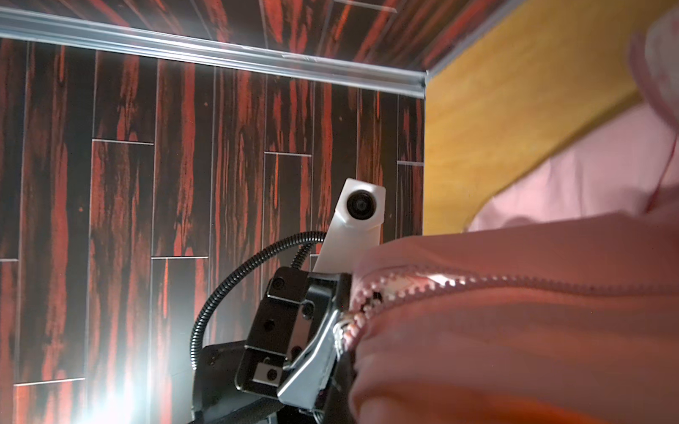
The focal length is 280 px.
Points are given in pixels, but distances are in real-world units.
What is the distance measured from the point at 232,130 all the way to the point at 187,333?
0.437m

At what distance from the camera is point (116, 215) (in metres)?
0.623

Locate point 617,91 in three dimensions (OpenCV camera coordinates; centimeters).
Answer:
(28.6, -11.7, 27.1)

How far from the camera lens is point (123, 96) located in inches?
24.54

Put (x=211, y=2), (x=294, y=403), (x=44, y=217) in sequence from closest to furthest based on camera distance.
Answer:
(x=294, y=403) < (x=211, y=2) < (x=44, y=217)

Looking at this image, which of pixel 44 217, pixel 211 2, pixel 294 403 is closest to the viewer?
pixel 294 403

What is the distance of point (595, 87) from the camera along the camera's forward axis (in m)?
0.293

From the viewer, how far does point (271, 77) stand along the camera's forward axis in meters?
0.680

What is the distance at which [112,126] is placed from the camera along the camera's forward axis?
620 mm

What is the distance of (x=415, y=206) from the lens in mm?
757

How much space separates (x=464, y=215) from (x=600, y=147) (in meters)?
0.268

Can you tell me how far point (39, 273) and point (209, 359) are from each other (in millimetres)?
618

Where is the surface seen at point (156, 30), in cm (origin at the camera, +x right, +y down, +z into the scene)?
(-36.9, -34.7, 59.0)

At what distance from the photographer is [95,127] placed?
0.614m

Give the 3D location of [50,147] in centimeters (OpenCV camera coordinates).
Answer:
(-57.7, -12.3, 60.1)

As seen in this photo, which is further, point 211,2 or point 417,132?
point 417,132

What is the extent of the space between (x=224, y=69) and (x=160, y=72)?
0.130 m

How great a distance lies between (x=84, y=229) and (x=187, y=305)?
0.249 meters

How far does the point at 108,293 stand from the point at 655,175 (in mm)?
862

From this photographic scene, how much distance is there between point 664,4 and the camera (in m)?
0.235

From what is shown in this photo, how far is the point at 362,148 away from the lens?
726 mm

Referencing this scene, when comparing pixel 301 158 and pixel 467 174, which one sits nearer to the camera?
pixel 467 174
